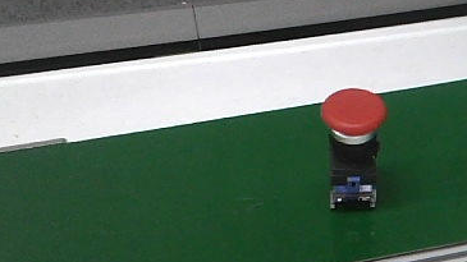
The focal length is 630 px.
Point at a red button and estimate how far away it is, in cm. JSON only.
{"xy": [355, 113], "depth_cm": 35.2}
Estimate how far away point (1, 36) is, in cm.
58.5
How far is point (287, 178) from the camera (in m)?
0.427
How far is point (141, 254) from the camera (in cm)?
38.7
